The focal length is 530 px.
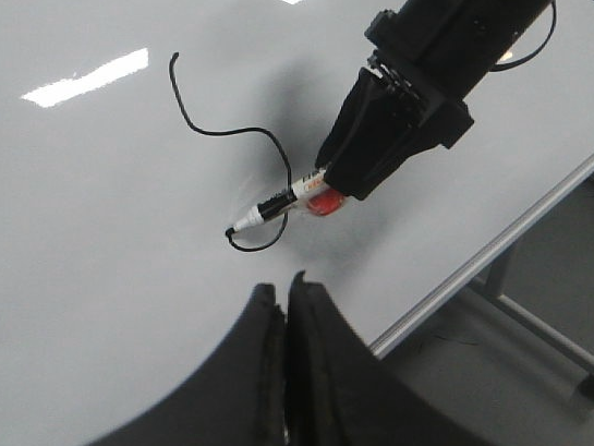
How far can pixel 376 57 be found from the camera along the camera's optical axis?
0.301 m

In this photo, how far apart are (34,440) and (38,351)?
5.3cm

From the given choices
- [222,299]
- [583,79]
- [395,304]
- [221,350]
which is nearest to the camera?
[221,350]

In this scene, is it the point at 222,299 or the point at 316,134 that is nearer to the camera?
the point at 222,299

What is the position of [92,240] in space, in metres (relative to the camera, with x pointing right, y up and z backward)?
(-0.126, -0.011, -0.329)

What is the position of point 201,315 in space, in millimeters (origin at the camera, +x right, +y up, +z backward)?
(-67, -64, -374)

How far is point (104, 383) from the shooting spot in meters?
0.343

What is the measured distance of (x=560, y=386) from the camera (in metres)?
1.245

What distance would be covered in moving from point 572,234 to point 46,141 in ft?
5.047

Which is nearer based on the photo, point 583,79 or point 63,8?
point 63,8

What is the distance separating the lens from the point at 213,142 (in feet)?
1.202

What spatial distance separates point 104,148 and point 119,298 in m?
0.095

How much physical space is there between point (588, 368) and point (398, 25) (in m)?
1.161

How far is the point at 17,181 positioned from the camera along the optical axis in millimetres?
304

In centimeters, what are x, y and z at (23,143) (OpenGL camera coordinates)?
(-15.6, 4.5, -30.3)

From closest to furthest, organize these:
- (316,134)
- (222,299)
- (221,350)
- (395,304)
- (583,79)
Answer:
(221,350), (222,299), (316,134), (395,304), (583,79)

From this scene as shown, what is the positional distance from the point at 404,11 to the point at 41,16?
20.5 cm

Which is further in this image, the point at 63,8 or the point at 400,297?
the point at 400,297

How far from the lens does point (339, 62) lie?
41.5cm

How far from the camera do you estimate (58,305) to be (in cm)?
32.2

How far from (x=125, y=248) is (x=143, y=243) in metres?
0.011

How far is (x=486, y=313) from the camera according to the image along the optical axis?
1.393m

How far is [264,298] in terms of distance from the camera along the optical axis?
0.113m
